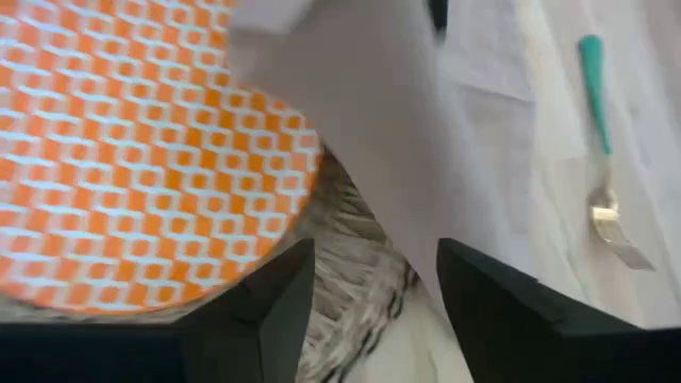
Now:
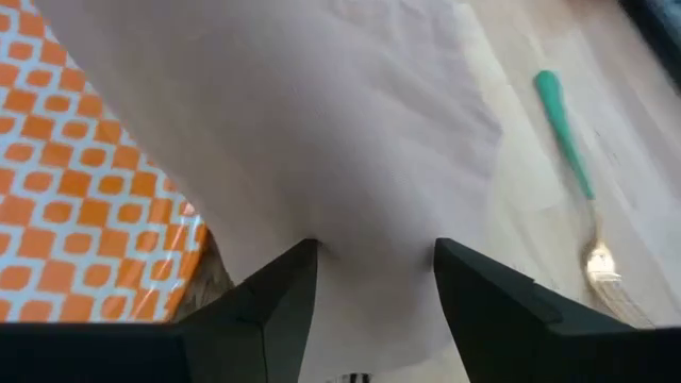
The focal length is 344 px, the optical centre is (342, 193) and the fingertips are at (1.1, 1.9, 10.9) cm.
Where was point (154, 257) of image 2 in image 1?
[284, 174]
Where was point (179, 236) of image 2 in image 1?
[301, 161]
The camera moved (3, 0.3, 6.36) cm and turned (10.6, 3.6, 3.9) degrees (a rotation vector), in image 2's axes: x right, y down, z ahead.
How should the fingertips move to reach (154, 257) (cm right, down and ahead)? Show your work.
Match in image 1: (284, 174)
Lens distortion: small
With the camera's turn undone = (284, 174) rotated by (-10.6, -3.6, -3.9) degrees = (262, 243)
Disparity in x = 262 - 154 = 108 px
Pixels from centre = 262 - 342 = -80 px
Depth = (focal length × move right - pixels from centre × move ahead) / disparity = (344 × 3 - (-80) × 6.36) / 108 = (1032 - (-508.8)) / 108 = 1540.8 / 108 = 14.3 cm
Right of the camera = (x - centre x) × depth / focal length = (154 - 342) × 14.3 / 344 = -7.8 cm
Down from the camera = (y - centre y) × depth / focal length = (257 - 193) × 14.3 / 344 = 2.7 cm
From the fingertips = (right, down, depth) - fingertips = (-7.8, 2.7, 14.3) - (1.1, 1.9, 10.9) = (-8.9, 0.8, 3.4) cm
Would closing now pinch that exact spot? no
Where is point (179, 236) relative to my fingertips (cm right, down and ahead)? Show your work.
Match in image 1: (301, 161)
Lens distortion: small
With the camera's turn undone = (301, 161) rotated by (-10.6, -3.6, -3.9) degrees = (279, 228)
Disparity in x = 279 - 179 = 100 px
Pixels from centre = 279 - 342 = -63 px
Depth = (focal length × move right - pixels from centre × move ahead) / disparity = (344 × 3 - (-63) × 6.36) / 100 = (1032 - (-400.68)) / 100 = 1432.68 / 100 = 14.3 cm
Right of the camera = (x - centre x) × depth / focal length = (179 - 342) × 14.3 / 344 = -6.8 cm
Down from the camera = (y - centre y) × depth / focal length = (236 - 193) × 14.3 / 344 = 1.8 cm
From the fingertips = (right, down, depth) - fingertips = (-6.8, 1.8, 14.3) - (1.1, 1.9, 10.9) = (-7.9, -0.1, 3.4) cm
Would closing now pinch that exact spot? no
